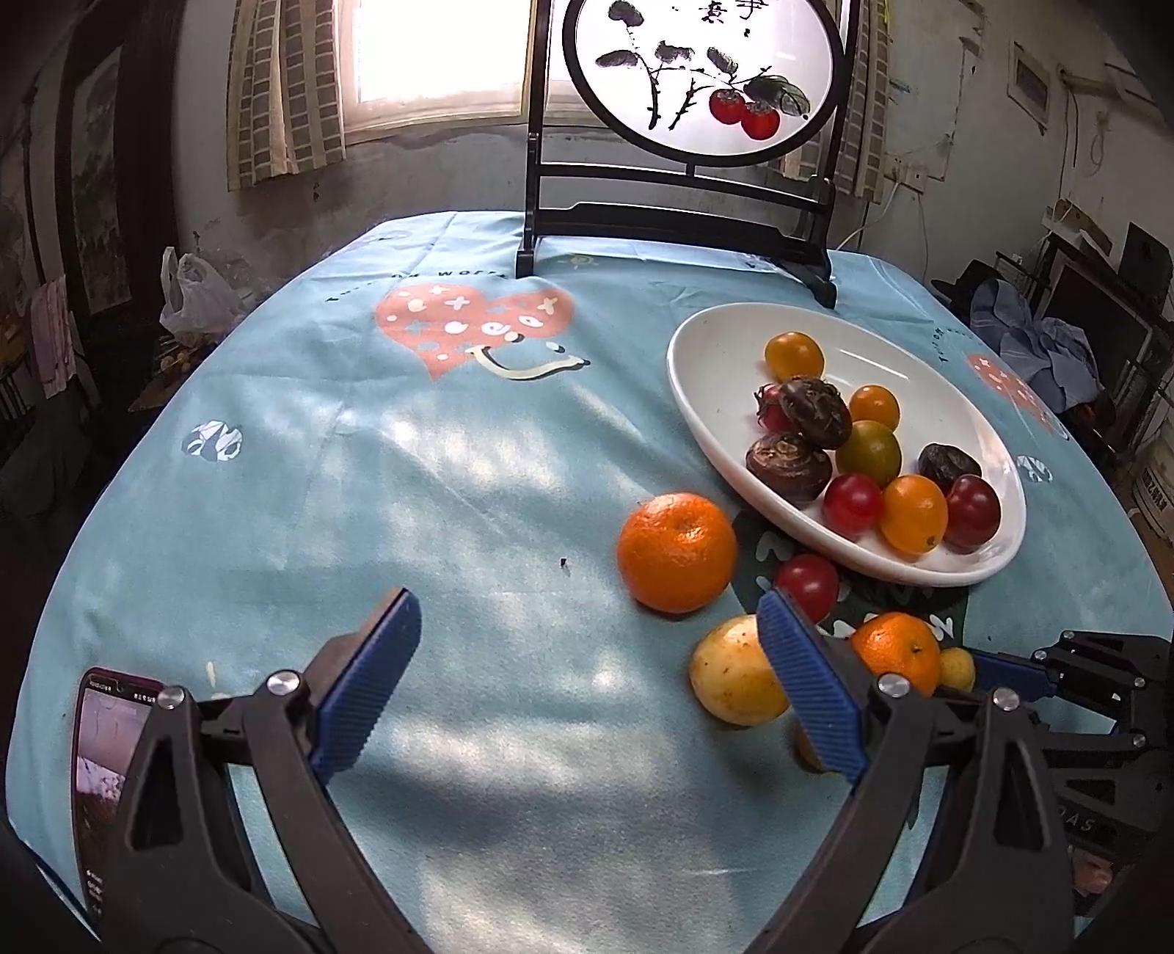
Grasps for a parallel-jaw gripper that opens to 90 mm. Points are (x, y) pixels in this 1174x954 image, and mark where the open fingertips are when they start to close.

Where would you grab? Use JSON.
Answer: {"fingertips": [[594, 539], [748, 600]]}

